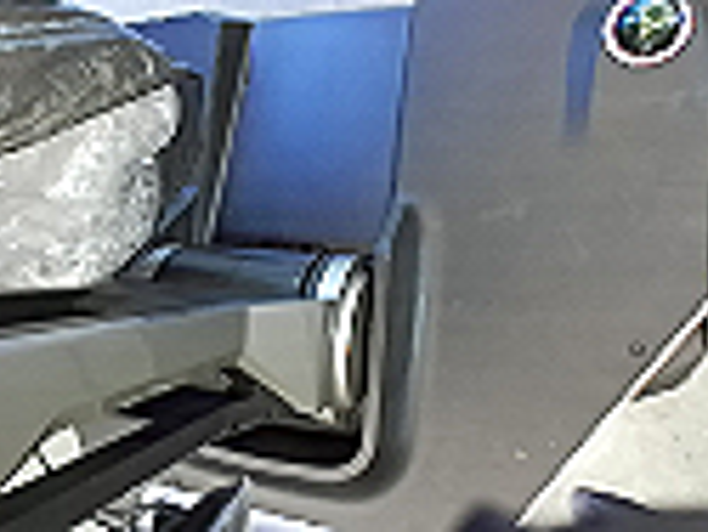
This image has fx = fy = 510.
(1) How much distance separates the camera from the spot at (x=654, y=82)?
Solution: 38.1 cm
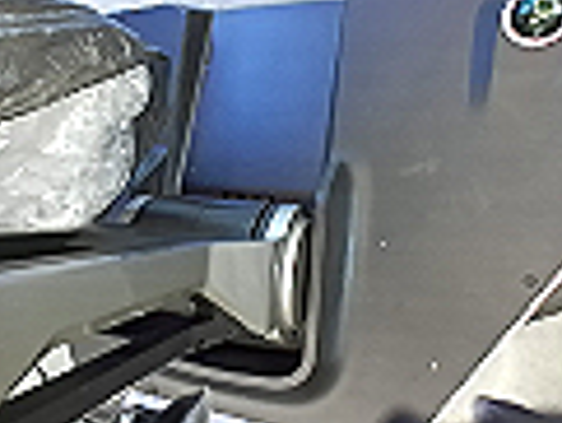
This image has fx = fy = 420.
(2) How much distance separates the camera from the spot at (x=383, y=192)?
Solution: 40.7 cm
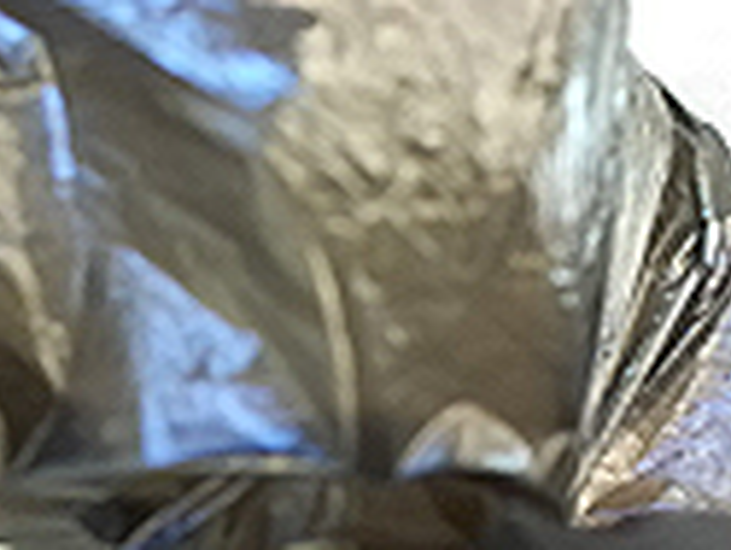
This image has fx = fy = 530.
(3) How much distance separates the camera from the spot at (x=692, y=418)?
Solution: 13.7 cm
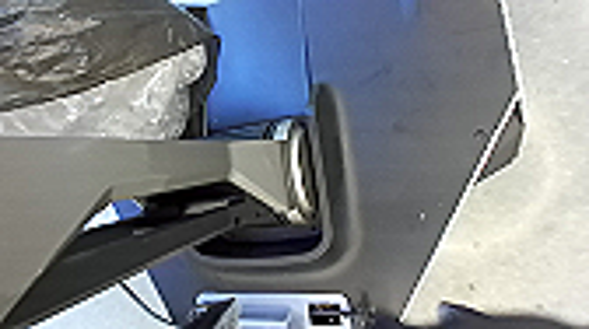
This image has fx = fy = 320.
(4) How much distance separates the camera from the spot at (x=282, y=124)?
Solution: 36.5 cm
